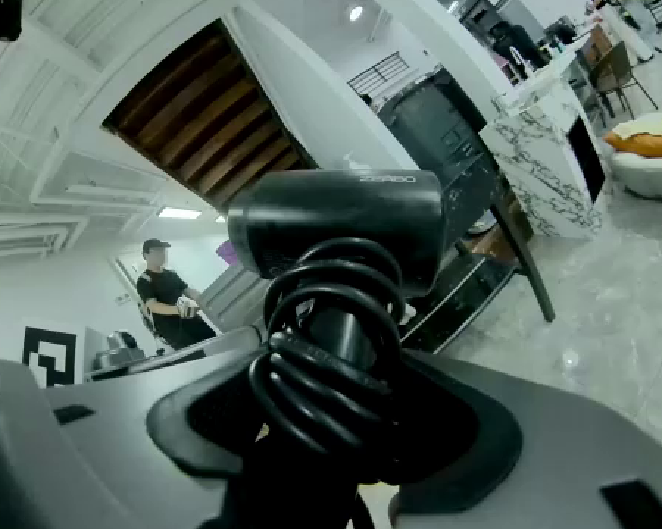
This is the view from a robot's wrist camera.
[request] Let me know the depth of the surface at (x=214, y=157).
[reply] 198.6 centimeters
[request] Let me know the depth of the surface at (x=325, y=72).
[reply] 109.1 centimeters
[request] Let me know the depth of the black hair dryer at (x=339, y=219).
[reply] 11.0 centimeters
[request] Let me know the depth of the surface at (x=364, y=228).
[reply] 10.9 centimeters
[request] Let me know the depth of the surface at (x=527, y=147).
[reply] 83.7 centimeters
